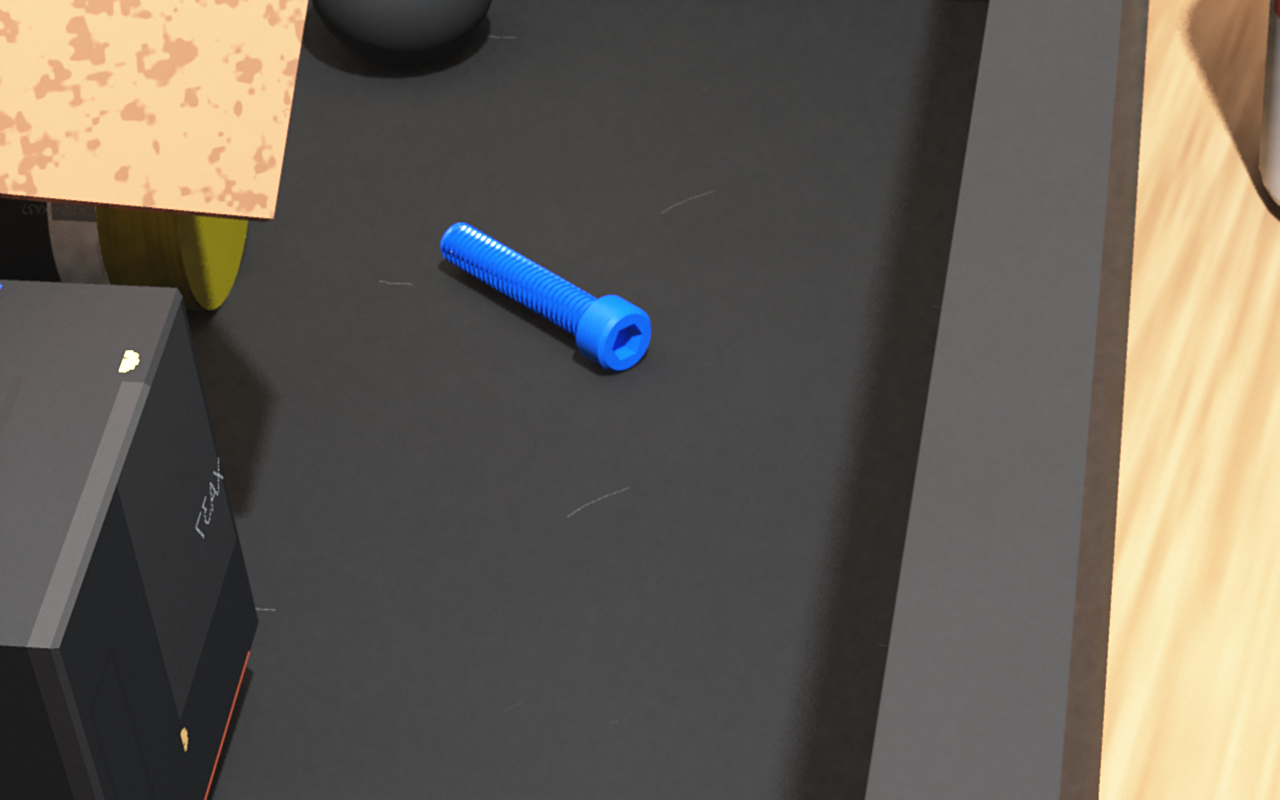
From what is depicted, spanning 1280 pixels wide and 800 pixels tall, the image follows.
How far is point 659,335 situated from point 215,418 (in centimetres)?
8.2

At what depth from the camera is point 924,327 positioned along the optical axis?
0.597 m

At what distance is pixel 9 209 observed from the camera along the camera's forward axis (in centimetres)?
58.7

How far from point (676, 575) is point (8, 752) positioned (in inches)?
5.52

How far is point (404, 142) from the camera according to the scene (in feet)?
2.183

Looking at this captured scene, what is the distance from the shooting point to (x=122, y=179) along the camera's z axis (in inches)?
18.37

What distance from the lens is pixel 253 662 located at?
20.46 inches

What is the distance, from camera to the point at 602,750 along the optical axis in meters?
0.497

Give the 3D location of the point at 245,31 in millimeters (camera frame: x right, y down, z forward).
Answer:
(-56, -52, 469)

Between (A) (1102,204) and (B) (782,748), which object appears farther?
(B) (782,748)

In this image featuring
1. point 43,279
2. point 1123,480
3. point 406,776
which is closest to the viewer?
point 406,776

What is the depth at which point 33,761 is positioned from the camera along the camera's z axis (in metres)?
0.427

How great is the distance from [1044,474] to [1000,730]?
3.2 cm

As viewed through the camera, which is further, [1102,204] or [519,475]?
[519,475]

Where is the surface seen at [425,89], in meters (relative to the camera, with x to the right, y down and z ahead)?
(-0.045, -0.064, 0.685)

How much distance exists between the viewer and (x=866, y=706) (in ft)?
1.653

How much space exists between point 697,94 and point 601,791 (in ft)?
0.737

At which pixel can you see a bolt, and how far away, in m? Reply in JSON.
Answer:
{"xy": [554, 298], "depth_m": 0.594}
